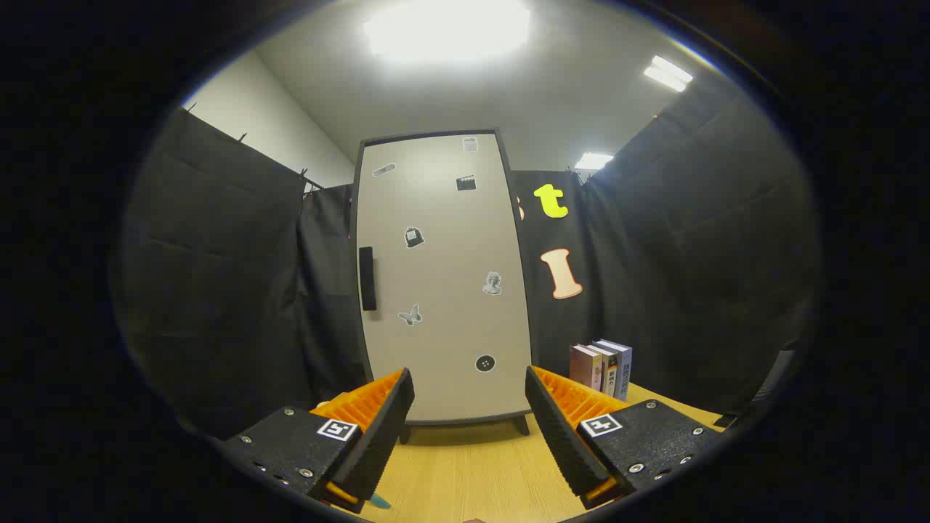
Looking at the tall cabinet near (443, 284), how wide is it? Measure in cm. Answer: about 32.4 centimetres
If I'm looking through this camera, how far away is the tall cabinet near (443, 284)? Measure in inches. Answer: about 17.5 inches
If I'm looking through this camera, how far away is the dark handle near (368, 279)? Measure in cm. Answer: about 42.8 centimetres
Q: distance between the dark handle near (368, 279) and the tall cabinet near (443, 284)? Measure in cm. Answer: about 14.7 centimetres
